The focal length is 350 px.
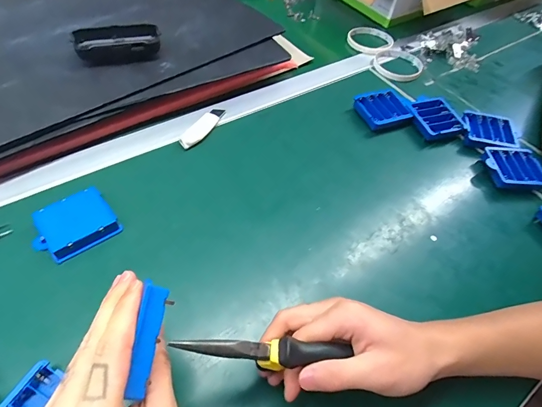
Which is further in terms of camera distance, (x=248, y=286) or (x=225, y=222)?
(x=225, y=222)

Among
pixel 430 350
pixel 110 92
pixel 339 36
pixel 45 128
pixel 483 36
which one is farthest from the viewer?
pixel 339 36

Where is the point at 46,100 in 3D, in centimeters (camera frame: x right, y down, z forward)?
(-26.0, -11.9, 40.6)

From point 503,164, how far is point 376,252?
21.1cm

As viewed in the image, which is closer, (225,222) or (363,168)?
(225,222)

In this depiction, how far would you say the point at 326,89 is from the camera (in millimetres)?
550

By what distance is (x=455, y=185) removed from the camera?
17.84 inches

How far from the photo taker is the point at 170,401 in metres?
0.21

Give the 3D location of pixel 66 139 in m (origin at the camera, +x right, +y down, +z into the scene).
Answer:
(-0.244, -0.077, 0.419)

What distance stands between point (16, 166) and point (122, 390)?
333 millimetres

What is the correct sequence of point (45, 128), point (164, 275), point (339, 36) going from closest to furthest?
point (164, 275), point (45, 128), point (339, 36)

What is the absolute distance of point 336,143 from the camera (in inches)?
19.27

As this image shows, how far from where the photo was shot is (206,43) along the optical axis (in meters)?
0.52

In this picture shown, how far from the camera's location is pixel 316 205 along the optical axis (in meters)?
0.42

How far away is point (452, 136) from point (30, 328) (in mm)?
536

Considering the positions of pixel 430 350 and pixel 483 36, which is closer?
pixel 430 350

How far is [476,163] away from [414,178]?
9.2cm

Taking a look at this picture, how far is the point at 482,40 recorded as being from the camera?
0.63 meters

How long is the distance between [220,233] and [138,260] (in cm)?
8.9

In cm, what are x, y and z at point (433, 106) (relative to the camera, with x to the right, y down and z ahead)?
(23.0, -13.8, 49.8)

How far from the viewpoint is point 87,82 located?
43.9 cm

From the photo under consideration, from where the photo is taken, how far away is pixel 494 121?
0.48 m

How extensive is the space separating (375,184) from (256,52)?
0.892ft
